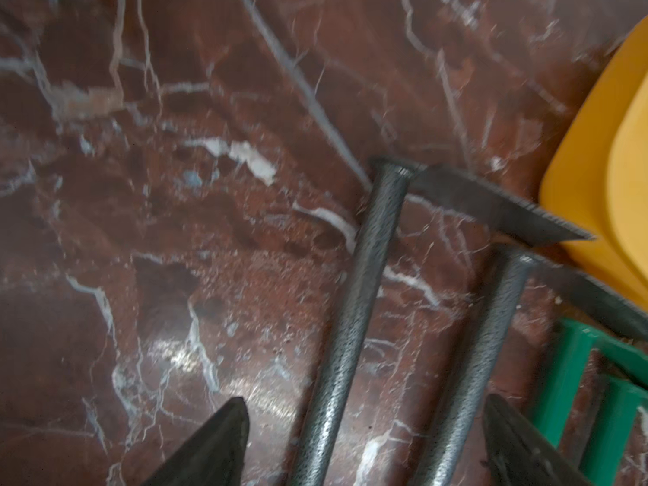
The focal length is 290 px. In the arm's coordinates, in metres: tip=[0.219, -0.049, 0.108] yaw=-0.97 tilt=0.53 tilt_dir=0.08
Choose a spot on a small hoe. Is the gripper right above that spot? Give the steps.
Small hoe: at (356, 302)
Going straight down, the gripper lands at: (322, 323)
Error right in the image ≈ 0.017 m
Error up in the image ≈ 0.018 m
Image right, in the arm's axes = (cos(yaw), sin(yaw)) = (cos(-0.97), sin(-0.97)) = (0.565, -0.825)
Image up, in the arm's axes = (-sin(yaw), cos(yaw)) = (0.825, 0.565)
Move = error right × image right + error up × image up = 0.017 × (0.565, -0.825) + 0.018 × (0.825, 0.565) = (0.024, -0.004) m
Target = tip + move = (0.219, -0.049) + (0.024, -0.004) = (0.243, -0.053) m
Length of the move = √(0.024² + (-0.004)²) = 0.024 m
Lined up (within 0.02 m)? 0.024 ≥ 0.02, so no
